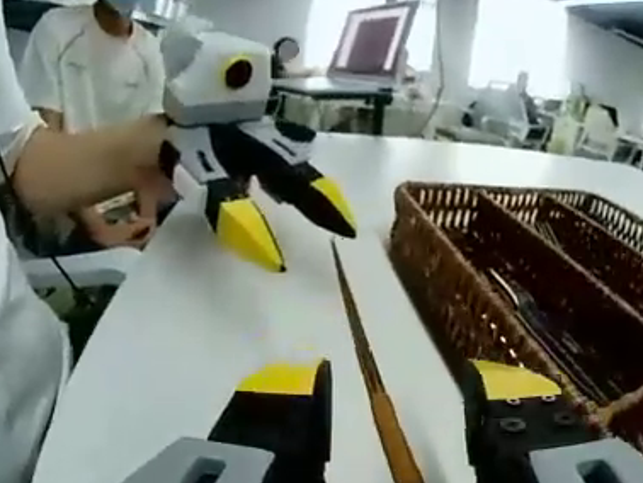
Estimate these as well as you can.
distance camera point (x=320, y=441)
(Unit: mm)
Approximately 87 mm.
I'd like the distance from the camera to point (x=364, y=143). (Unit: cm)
Roughly 69.3 cm.
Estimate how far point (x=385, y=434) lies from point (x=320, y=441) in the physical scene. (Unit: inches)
The distance is about 2.5 in.
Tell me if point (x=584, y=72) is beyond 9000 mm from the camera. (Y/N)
N
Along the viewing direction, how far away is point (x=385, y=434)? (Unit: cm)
About 13.6 cm.
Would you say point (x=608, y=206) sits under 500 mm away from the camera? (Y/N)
Y
